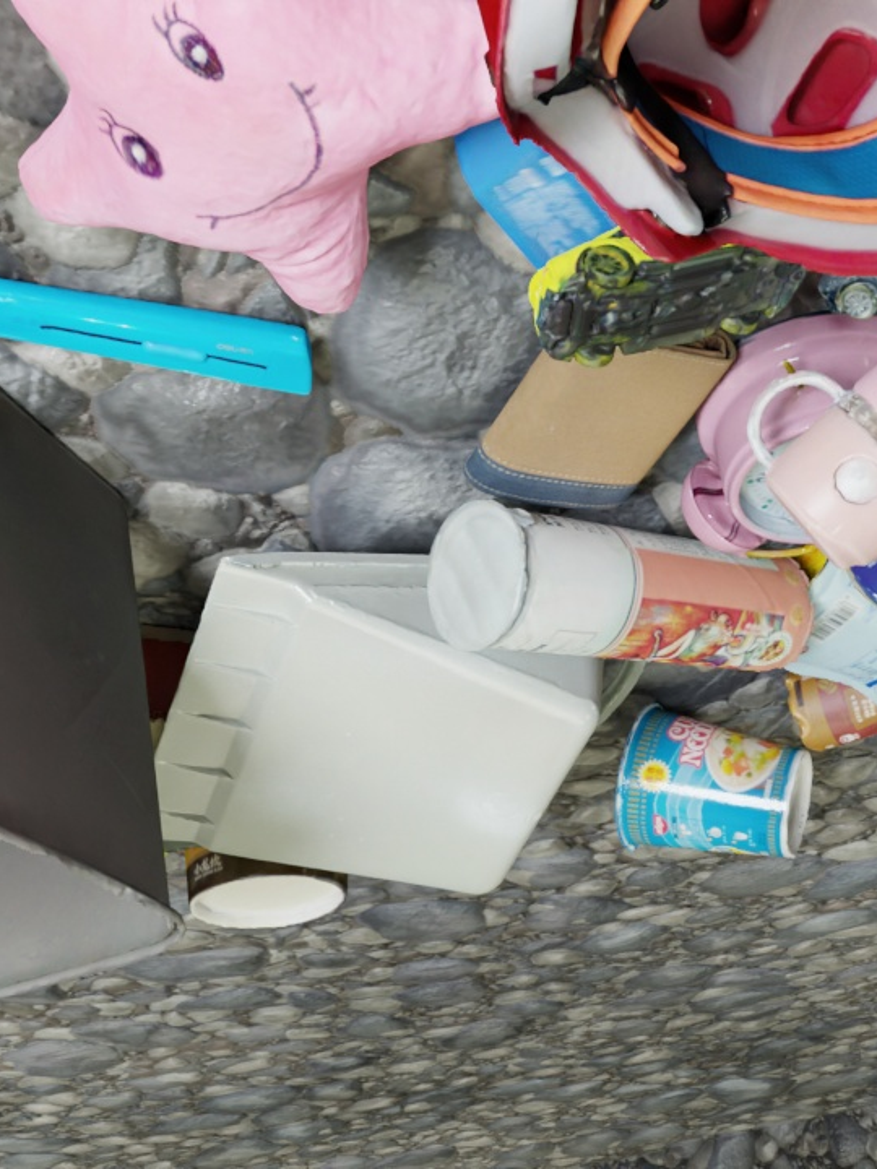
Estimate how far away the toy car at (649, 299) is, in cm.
53.4
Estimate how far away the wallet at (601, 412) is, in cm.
68.4
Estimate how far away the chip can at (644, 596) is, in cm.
76.2
